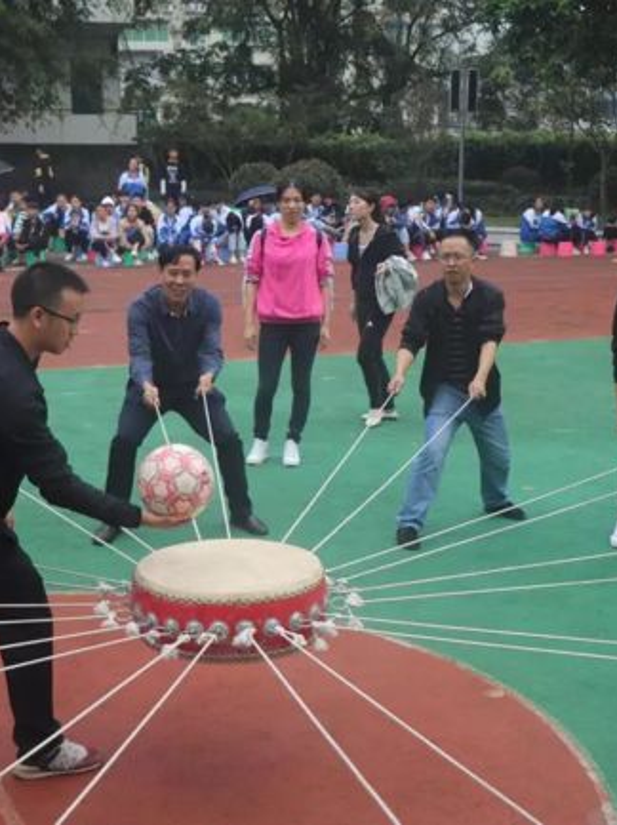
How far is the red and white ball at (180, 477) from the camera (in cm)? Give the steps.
Edges: (136, 482), (214, 482)
Physical size ≈ 30.4 cm
Size in pixels = 214 − 136 = 78 px
Focal length ≈ 1190 px
Distance from the camera = focal length × physical size ÷ size in pixels = 1190 × 30.4 ÷ 78 = 463.8 cm
